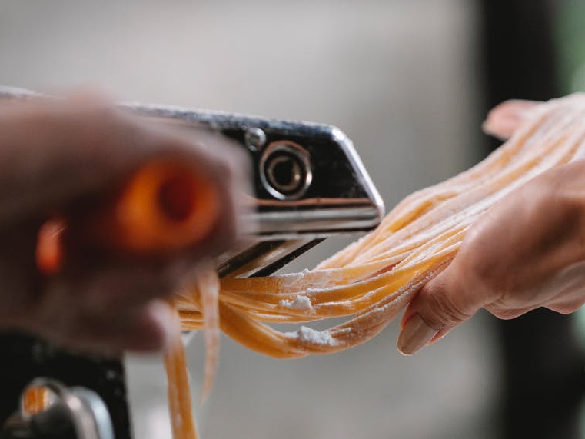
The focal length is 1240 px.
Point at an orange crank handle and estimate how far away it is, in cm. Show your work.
Position in the image: (142, 217)
Endpoints: (35, 254), (217, 191)
Size in the image = √((217 − 35)² + (254 − 191)²) = 193 px
Physical size ≈ 6.0 cm
Depth = focal length × physical size ÷ size in the image = 1240 × 6.0 ÷ 193 = 38.5 cm
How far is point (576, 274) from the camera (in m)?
0.57
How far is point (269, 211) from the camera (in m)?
0.47
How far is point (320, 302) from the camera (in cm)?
54.9
